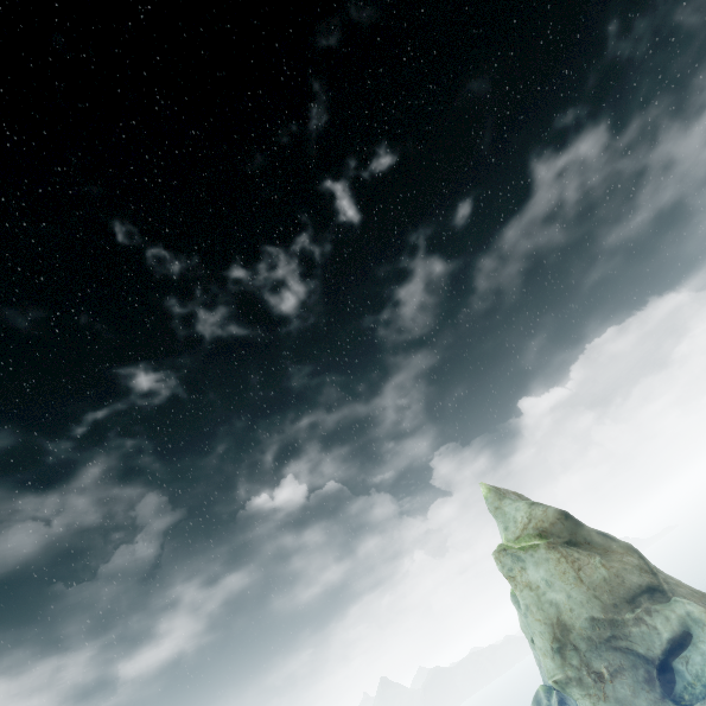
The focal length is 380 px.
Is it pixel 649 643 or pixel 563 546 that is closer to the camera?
pixel 649 643

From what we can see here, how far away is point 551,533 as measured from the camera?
37.1 metres

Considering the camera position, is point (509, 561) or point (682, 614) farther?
point (509, 561)

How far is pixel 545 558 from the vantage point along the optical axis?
35510 millimetres

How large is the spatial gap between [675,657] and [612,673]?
4.67 metres

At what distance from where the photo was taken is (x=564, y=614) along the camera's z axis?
32547 millimetres

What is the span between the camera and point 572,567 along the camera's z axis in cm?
3390

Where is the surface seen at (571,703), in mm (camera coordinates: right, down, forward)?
(24148, 38320, 41263)

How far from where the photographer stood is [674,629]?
28707 millimetres

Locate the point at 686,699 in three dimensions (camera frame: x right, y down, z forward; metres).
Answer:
(24.19, 25.01, 26.99)

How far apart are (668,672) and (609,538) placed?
981cm

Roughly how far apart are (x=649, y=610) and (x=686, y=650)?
9.41ft

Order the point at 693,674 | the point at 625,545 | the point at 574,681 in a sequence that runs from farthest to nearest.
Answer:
the point at 625,545 > the point at 574,681 > the point at 693,674

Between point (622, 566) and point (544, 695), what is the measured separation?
2461 centimetres

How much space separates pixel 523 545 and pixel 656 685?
1229 centimetres

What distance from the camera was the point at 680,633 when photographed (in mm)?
28498

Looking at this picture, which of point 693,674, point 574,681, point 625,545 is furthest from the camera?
point 625,545

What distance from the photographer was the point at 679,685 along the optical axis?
27841 millimetres

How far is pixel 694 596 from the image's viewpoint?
99.1 feet

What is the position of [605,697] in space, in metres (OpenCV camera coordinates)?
(19.67, 26.56, 29.02)

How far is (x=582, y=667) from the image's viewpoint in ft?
100

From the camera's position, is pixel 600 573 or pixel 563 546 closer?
pixel 600 573

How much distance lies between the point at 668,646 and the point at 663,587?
169 inches
